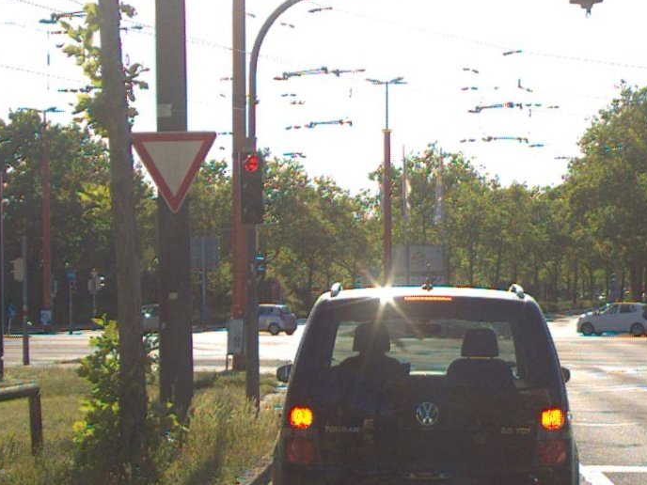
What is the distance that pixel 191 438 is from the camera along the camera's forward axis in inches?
544

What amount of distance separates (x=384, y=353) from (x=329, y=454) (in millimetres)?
588

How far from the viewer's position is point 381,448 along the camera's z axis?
7.81 metres

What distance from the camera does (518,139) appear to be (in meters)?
36.3

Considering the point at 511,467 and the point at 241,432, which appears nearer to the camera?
the point at 511,467

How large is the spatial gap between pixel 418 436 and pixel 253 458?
5.96 metres

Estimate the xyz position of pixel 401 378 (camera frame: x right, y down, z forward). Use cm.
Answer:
(50, 83, 969)

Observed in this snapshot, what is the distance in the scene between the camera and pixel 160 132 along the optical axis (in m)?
14.8

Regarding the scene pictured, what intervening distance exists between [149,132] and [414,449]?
7581 millimetres

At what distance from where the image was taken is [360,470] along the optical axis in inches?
306

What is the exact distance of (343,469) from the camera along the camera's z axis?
7963mm

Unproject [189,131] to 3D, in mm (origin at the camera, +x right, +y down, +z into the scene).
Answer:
(-1270, -1005, 14665)

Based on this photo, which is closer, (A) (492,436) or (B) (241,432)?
(A) (492,436)

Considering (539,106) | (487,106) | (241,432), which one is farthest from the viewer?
(539,106)

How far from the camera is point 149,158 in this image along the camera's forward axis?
48.0 feet

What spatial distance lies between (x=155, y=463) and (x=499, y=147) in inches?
1089

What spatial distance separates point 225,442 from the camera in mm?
13120

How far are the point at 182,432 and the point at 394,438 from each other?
532 cm

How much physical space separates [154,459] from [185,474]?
0.32m

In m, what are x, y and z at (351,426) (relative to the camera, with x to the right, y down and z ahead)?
(0.14, 0.92, 7.97)

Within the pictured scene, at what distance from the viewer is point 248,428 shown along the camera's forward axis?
584 inches

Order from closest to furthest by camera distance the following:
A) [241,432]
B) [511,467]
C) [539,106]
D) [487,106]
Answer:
[511,467] < [241,432] < [487,106] < [539,106]

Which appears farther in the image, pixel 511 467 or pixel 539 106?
pixel 539 106
